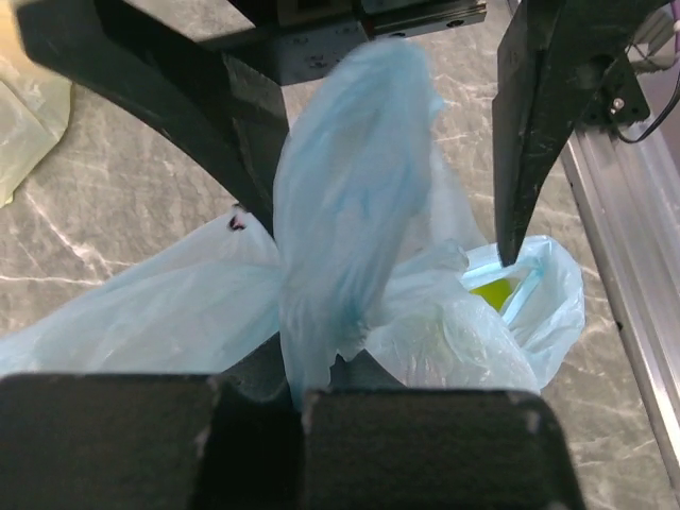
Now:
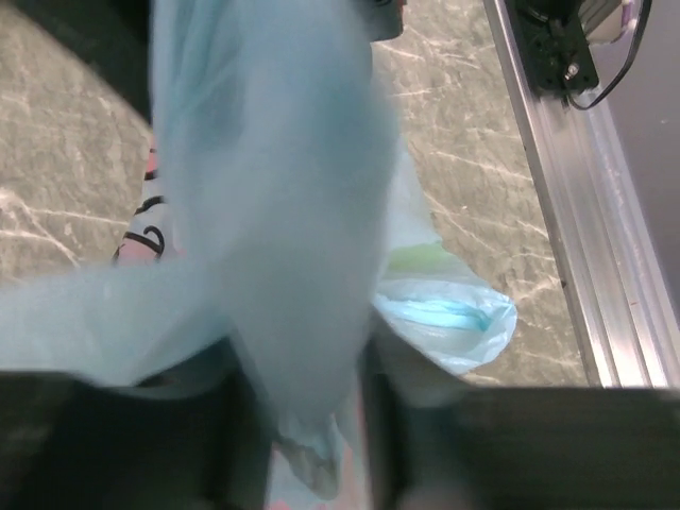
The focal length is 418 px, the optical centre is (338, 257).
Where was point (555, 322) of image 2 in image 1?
[610, 368]
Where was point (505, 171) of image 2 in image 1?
[548, 210]
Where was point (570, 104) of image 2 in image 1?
[618, 138]
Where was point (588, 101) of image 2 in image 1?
[638, 133]
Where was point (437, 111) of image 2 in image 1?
[474, 153]
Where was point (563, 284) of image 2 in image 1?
[619, 326]
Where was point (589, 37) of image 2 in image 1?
[637, 68]
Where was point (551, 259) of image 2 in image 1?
[604, 300]
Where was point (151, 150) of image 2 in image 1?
[211, 203]
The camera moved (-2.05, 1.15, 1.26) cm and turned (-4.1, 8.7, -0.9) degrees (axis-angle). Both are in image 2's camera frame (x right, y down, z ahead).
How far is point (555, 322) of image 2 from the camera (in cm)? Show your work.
Match in image 1: (610, 368)
Lens distortion: small
Corrected for the turn = (610, 368) rotated by (4.1, -8.7, 0.9) degrees = (523, 332)
Disparity in x = 523 - 555 = -32 px
Pixels from centre = 523 - 338 = 185 px
Depth = (focal length * move right - pixels from centre * move ahead) / disparity = (418 * (-2.05) - 185 * 1.26) / (-32) = (-856.9 - 233.1) / (-32) = -1090 / (-32) = 34.1 cm
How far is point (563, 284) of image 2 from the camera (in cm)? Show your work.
Match in image 1: (619, 326)
Lens distortion: small
Corrected for the turn = (619, 326) rotated by (4.1, -8.7, 0.9) degrees = (532, 295)
Disparity in x = 532 - 563 = -31 px
Pixels from centre = 532 - 338 = 194 px
Depth = (focal length * move right - pixels from centre * move ahead) / disparity = (418 * (-2.05) - 194 * 1.26) / (-31) = (-856.9 - 244.44) / (-31) = -1101.34 / (-31) = 35.5 cm
